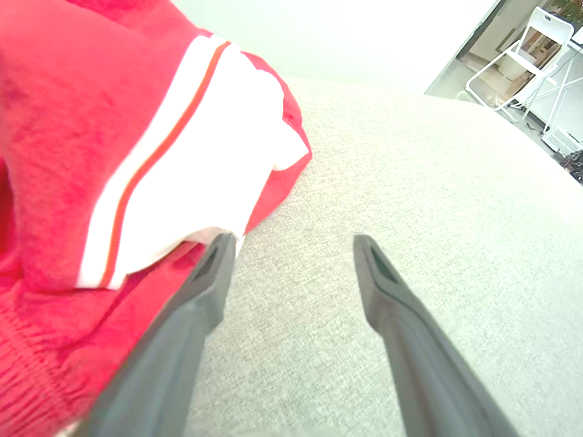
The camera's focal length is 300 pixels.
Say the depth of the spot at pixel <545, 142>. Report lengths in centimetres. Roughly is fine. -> It's about 270cm away.
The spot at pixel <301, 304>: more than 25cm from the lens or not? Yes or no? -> no
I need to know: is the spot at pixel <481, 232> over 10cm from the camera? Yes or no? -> yes
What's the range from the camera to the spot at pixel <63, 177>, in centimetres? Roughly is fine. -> Around 9cm.
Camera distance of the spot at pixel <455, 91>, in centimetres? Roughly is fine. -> It's 258cm away.
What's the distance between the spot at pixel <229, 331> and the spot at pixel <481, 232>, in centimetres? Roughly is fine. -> They're about 28cm apart.
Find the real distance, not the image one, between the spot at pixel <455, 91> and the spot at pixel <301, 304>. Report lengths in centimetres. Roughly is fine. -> Looks like 302cm.
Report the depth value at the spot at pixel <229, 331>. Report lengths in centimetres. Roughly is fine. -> 15cm or so.
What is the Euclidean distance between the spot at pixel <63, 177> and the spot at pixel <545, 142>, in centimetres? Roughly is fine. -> Around 361cm.
